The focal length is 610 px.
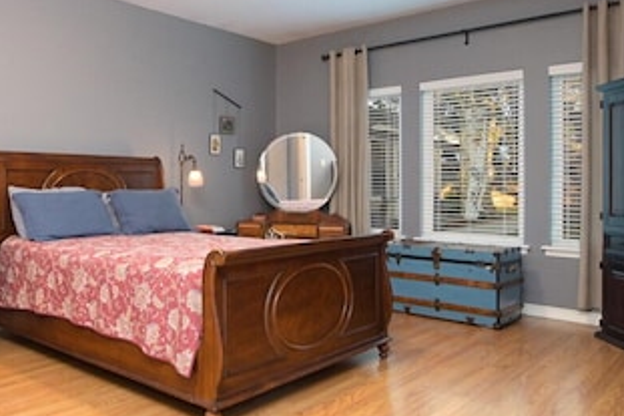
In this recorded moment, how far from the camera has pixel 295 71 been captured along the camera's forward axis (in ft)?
21.1

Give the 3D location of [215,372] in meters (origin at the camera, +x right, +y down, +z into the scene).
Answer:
(-0.43, 0.72, 2.66)

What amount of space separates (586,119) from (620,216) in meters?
0.82

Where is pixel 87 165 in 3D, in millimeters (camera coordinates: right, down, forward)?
(-1732, -321, 4442)

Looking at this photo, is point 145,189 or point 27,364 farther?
point 145,189

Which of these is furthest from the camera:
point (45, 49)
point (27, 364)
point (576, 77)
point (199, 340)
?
point (576, 77)

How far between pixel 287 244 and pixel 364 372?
1.02m

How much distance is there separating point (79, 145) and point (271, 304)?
7.96ft

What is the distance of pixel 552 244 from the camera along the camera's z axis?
5.24m

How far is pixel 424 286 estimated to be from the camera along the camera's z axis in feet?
17.0

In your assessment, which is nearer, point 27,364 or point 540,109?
point 27,364

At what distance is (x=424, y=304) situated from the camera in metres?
5.18

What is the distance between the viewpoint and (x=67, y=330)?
335 centimetres

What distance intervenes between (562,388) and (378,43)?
3.47 meters

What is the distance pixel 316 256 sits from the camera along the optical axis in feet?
10.7

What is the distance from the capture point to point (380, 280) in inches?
152

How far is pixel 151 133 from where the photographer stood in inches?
202

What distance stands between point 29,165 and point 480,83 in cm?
374

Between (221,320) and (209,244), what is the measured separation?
3.64ft

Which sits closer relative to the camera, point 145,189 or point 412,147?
point 145,189

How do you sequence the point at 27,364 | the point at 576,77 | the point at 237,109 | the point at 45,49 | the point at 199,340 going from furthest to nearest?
the point at 237,109 → the point at 576,77 → the point at 45,49 → the point at 27,364 → the point at 199,340

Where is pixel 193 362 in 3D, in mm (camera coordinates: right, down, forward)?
(-538, 691, 2711)

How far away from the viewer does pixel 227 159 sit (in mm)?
5980
